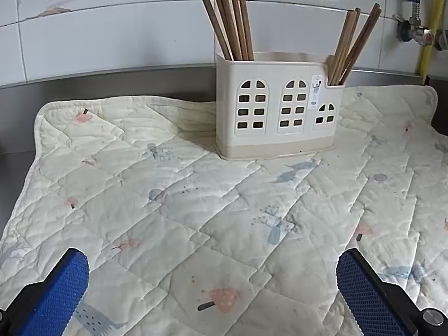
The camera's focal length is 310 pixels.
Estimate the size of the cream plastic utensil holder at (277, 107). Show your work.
True size ≈ 15.8 cm
Opposite edges: (279, 52), (280, 156)
Size in the image = sqrt((280 - 279)^2 + (156 - 52)^2) = 104 px
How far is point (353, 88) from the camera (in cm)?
51.2
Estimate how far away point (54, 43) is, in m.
0.434
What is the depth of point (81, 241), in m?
0.292
